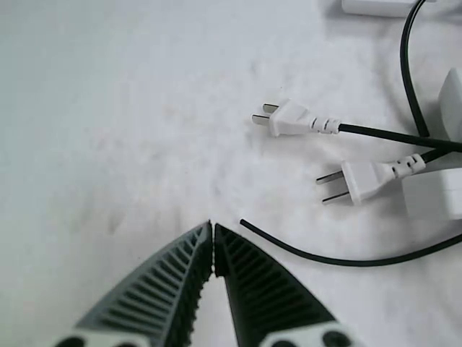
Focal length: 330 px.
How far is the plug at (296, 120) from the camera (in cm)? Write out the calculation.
Real size ≈ 1.6 cm
Opposite edges: (295, 103), (297, 134)
Size in pixels = √((297 - 295)² + (134 - 103)²) = 31 px
Depth = focal length · real size / size in pixels = 330 · 1.6 / 31 = 17.0 cm
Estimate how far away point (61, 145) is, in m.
0.21
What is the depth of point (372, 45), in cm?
18.5
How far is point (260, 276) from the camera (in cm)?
9.9
